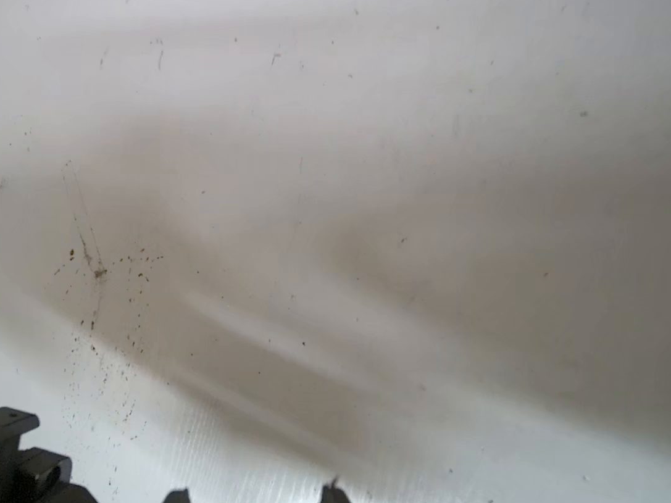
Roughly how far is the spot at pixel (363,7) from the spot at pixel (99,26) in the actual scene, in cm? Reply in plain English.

Going straight from the spot at pixel (363,7) to the spot at pixel (99,26) covers 18.8 centimetres.

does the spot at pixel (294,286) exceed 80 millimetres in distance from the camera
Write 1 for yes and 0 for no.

1

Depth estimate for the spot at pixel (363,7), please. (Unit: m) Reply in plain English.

From the lens, the spot at pixel (363,7) is about 0.196 metres away.

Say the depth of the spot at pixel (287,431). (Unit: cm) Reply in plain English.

The spot at pixel (287,431) appears at a camera distance of 18.7 centimetres.

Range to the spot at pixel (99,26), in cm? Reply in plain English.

Measured from the camera, the spot at pixel (99,26) is 26.3 centimetres away.

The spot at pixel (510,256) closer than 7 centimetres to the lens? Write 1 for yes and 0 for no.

0

